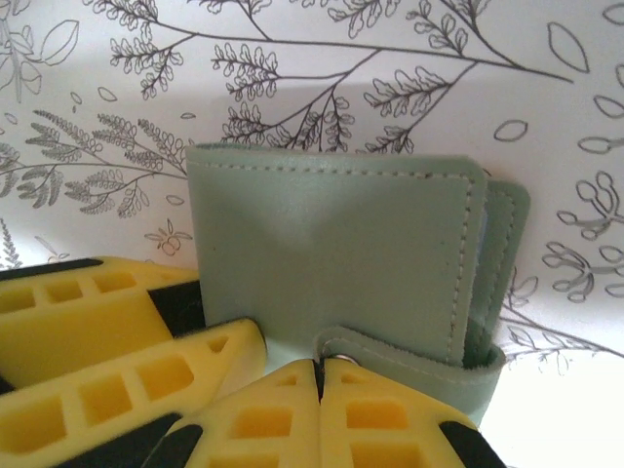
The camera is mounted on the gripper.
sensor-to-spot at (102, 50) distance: 4 inches
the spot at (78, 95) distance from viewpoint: 5 inches
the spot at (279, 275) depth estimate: 4 inches
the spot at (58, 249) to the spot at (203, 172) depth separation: 2 inches
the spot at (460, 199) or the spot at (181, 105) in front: the spot at (460, 199)
